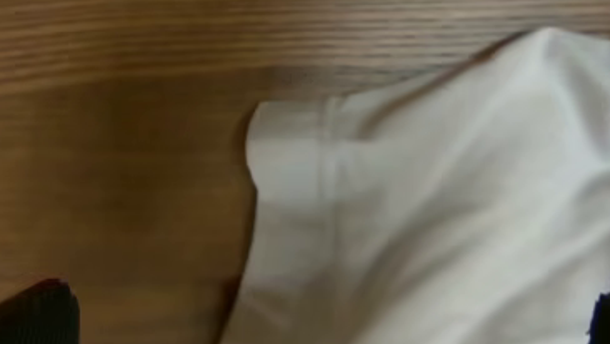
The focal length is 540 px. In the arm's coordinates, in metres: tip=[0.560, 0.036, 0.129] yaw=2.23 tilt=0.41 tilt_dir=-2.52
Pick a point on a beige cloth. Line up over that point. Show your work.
Beige cloth: at (529, 182)
Going straight down, the gripper lands at: (328, 186)
Error right in the picture: about 0.083 m
Error up in the picture: about 0.003 m
Picture right, in the arm's axes = (cos(yaw), sin(yaw)) = (cos(2.23), sin(2.23)) = (-0.612, 0.790)
Picture up, in the arm's axes = (-sin(yaw), cos(yaw)) = (-0.790, -0.612)
Move = error right * picture right + error up * picture up = 0.083 * (-0.612, 0.790) + 0.003 * (-0.790, -0.612) = (-0.053, 0.064) m
Goal = tip + move = (0.560, 0.036) + (-0.053, 0.064) = (0.507, 0.100) m
Distance to move = sqrt((-0.053)^2 + 0.064^2) = 0.083 m
Lined up to begin with (within 0.02 m)? 0.083 >= 0.02, so no
